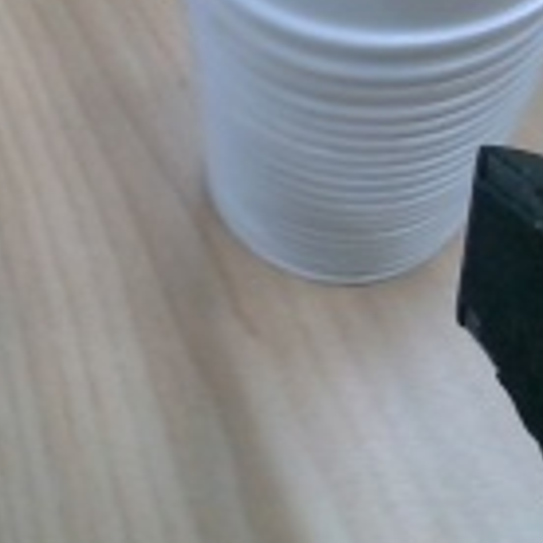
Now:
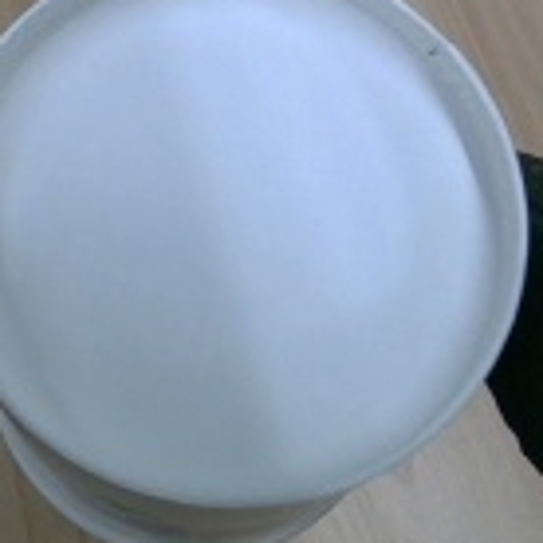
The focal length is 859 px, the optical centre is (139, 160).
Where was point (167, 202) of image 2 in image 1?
out of view
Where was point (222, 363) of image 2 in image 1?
out of view
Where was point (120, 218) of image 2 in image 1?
out of view
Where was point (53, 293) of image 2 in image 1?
out of view
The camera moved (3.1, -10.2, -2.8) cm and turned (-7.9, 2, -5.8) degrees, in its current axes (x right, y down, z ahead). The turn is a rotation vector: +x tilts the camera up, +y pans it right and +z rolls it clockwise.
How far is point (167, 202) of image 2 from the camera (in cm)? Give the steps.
In image 1: out of view, so can't triangulate
Depth ≈ 8.3 cm
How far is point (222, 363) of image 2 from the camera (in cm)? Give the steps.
In image 1: out of view, so can't triangulate
Depth ≈ 7.7 cm
